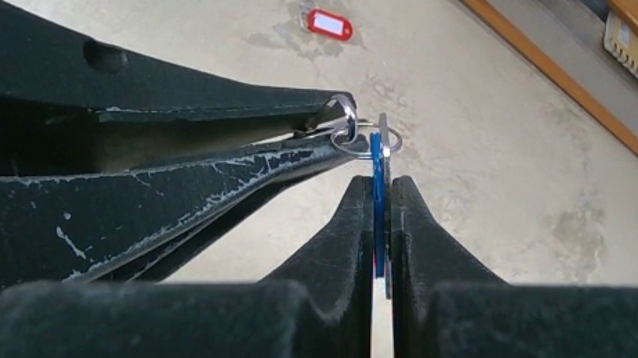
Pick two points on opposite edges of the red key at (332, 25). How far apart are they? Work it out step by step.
True span ≈ 5.0 cm
Edges: (304, 16), (352, 32)
Span in the image = √((352 − 304)² + (32 − 16)²) = 51 px
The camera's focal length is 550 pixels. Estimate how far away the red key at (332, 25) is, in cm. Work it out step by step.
Distance from the camera = focal length × true span ÷ span in the image = 550 × 5.0 ÷ 51 = 53.9 cm
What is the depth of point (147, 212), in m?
0.10
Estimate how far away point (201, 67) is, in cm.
46.1
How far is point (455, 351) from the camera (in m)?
0.03
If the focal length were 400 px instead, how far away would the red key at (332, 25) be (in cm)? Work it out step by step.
Distance from the camera = focal length × true span ÷ span in the image = 400 × 5.0 ÷ 51 = 39.2 cm
